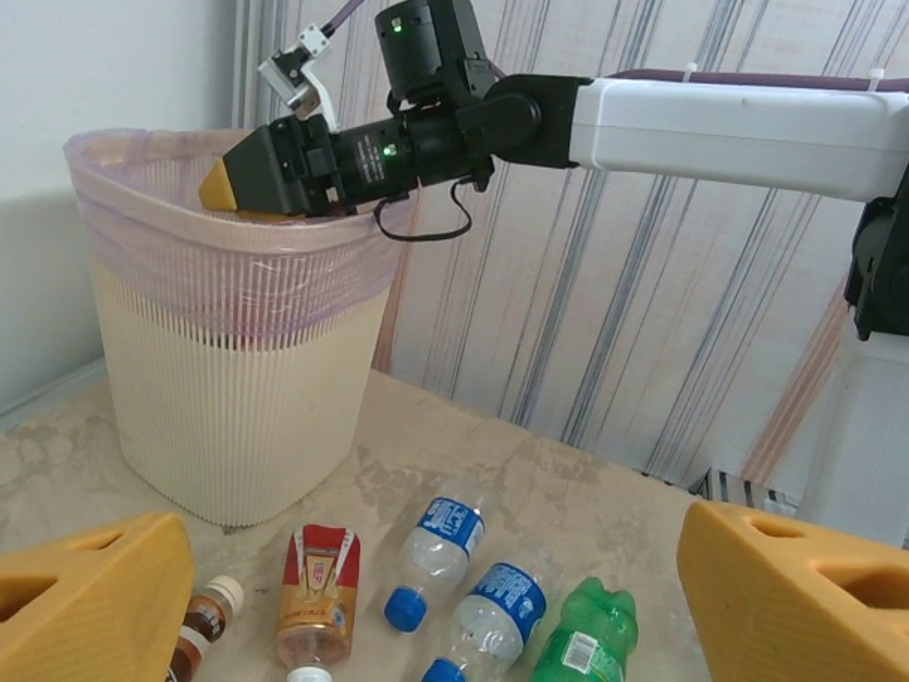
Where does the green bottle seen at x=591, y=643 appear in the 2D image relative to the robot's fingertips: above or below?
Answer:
Below
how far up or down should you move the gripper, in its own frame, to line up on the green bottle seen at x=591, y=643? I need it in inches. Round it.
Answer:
Down by 13 in
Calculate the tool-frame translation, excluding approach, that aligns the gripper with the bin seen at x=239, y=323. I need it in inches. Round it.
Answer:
Left by 5 in / down by 5 in
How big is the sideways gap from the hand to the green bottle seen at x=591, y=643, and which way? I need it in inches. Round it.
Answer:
Right by 5 in
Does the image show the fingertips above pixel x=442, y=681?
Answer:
Yes
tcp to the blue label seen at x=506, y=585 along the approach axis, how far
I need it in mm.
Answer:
About 253 mm
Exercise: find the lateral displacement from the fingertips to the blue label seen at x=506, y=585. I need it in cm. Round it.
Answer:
Right by 6 cm
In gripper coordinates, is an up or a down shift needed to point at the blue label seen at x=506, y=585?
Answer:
Down
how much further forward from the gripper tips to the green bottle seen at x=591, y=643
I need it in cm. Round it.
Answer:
About 21 cm
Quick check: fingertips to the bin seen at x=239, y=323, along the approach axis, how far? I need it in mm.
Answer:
About 307 mm
